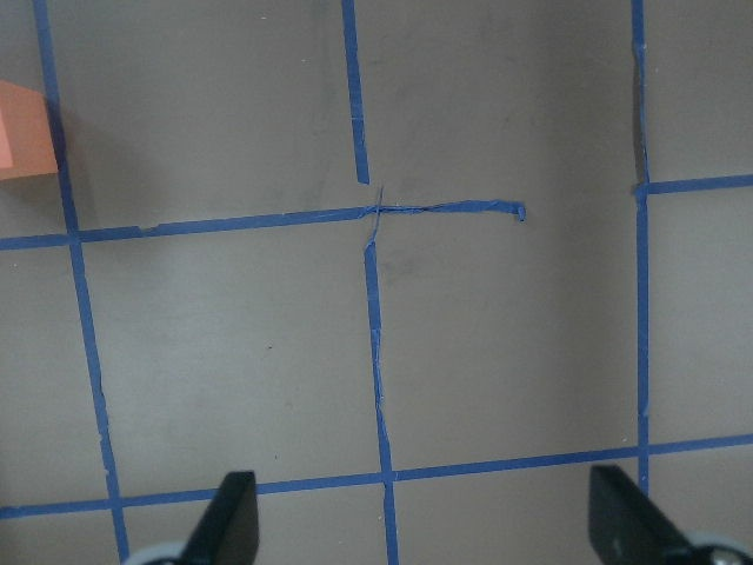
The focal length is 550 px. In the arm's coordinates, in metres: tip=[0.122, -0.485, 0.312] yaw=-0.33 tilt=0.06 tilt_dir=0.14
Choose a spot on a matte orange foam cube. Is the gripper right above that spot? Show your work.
Matte orange foam cube: pixel (27, 153)
Spot straight below the gripper: (378, 322)
Error right in the picture ~ -0.258 m
Error up in the picture ~ 0.142 m
Picture right, in the arm's axes = (cos(yaw), sin(yaw)) = (cos(-0.33), sin(-0.33)) = (0.946, -0.324)
Picture up, in the arm's axes = (-sin(yaw), cos(yaw)) = (0.324, 0.946)
Move = error right * picture right + error up * picture up = -0.258 * (0.946, -0.324) + 0.142 * (0.324, 0.946) = (-0.198, 0.218) m
Goal = tip + move = (0.122, -0.485) + (-0.198, 0.218) = (-0.076, -0.267) m
Length of the move = sqrt((-0.198)**2 + 0.218**2) = 0.294 m
Lined up (within 0.02 m)? 0.294 >= 0.02, so no
